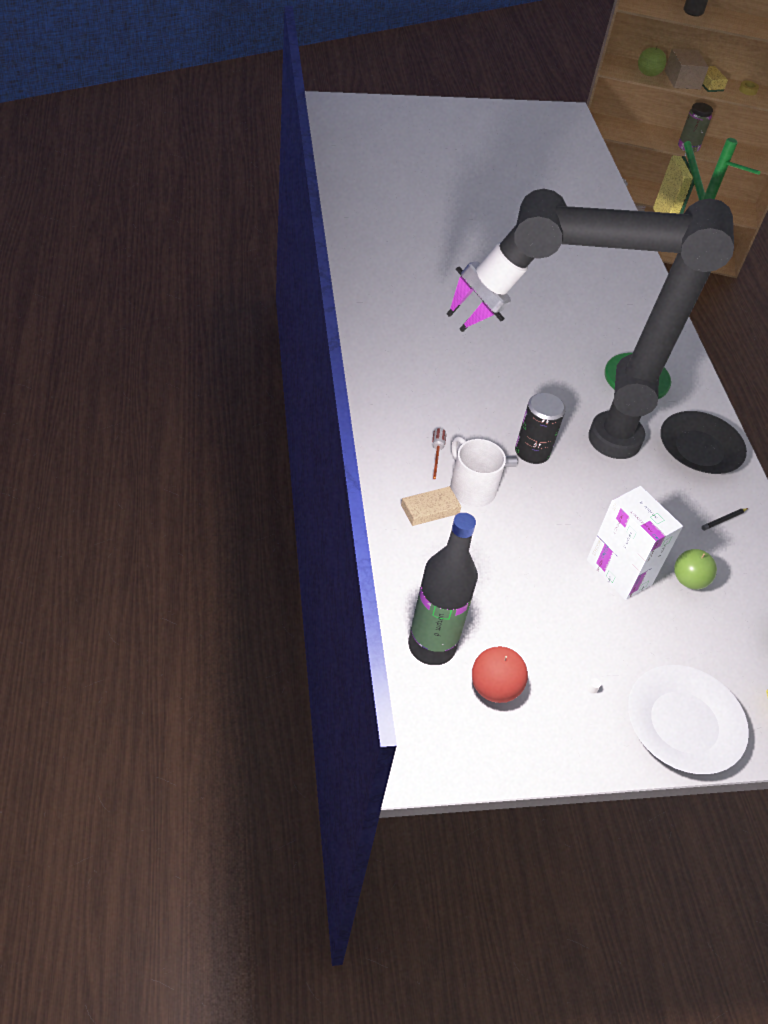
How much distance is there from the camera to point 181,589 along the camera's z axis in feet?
7.819

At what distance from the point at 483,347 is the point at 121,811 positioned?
118.4cm

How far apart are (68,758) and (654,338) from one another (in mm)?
1423

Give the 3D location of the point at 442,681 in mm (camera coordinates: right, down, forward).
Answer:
(88, 255, 1513)

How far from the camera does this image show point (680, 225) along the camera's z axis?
4.998 feet

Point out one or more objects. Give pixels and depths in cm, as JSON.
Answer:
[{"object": "bottle", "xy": [445, 596], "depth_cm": 139.2}]

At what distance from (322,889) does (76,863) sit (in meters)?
0.479

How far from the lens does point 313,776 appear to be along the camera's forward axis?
211.5 centimetres

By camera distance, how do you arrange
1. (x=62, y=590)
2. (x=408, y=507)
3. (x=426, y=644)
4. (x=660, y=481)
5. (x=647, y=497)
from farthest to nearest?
1. (x=62, y=590)
2. (x=660, y=481)
3. (x=408, y=507)
4. (x=647, y=497)
5. (x=426, y=644)

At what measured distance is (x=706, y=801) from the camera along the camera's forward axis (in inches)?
85.60

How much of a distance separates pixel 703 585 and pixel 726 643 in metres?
0.100

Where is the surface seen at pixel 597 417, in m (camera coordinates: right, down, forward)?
(0.398, -0.176, 1.873)

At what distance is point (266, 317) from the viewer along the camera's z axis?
305.2 centimetres

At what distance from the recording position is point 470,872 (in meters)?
2.019

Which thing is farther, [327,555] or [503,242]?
[327,555]

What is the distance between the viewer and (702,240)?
4.926 feet

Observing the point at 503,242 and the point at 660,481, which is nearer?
the point at 503,242

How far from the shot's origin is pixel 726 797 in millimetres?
2185
